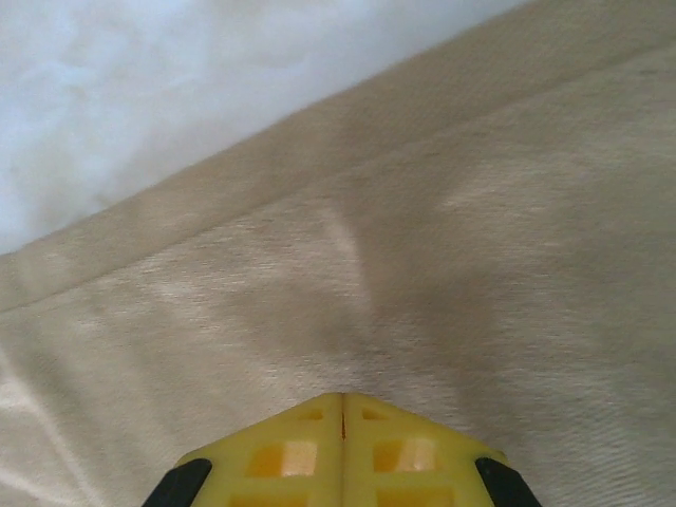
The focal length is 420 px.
Q1. what is distance between the spot at [4, 240] and the spot at [401, 190]
Answer in cm. Reply in plain English.
A1. Measured point to point, the spot at [4, 240] and the spot at [401, 190] are 11.2 cm apart.

Q2. what is distance between the spot at [142, 430] and the spot at [61, 442]
Answer in cm. Reply in plain English.
A2. Measured point to point, the spot at [142, 430] and the spot at [61, 442] are 3.4 cm apart.

Q3. what is distance between the spot at [58, 39] and the spot at [288, 371]
Answer in cm. Reply in plain English.
A3. Measured point to point, the spot at [58, 39] and the spot at [288, 371] are 9.5 cm apart.

Q4. When you look at this photo, can you tell me which of the two, the spot at [61, 442] or the spot at [58, 39], is positioned farther away from the camera that took it? Reply in plain English.
A4. Of the spot at [61, 442] and the spot at [58, 39], the one farther from the camera is the spot at [61, 442].

Q5. I'd like the distance from the camera to the spot at [69, 465]. Answer in cm. Reply in plain English.
A5. The spot at [69, 465] appears at a camera distance of 13.3 cm.

Q6. Which object, the spot at [401, 190] or the spot at [142, 430], has more distance to the camera? Reply in plain English.
A6. Depth comparison of the spot at [401, 190] and the spot at [142, 430]: the farther is the spot at [142, 430].

Q7. Tell me the distance from the viewpoint to the spot at [4, 240]. Answer in cm. Reply in plain English.
A7. The distance between the lens and the spot at [4, 240] is 11.6 cm.

